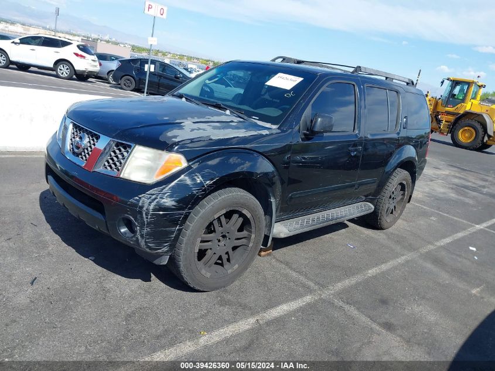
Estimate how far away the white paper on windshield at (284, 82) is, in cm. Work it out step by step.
Opposite edges: (265, 84), (303, 78)
Real span: about 37.8 cm
Apparent span = sqrt((303 - 265)^2 + (84 - 78)^2) = 38 px
Focal length: about 430 px
Depth = focal length * real span / apparent span = 430 * 37.8 / 38 = 427.7 cm
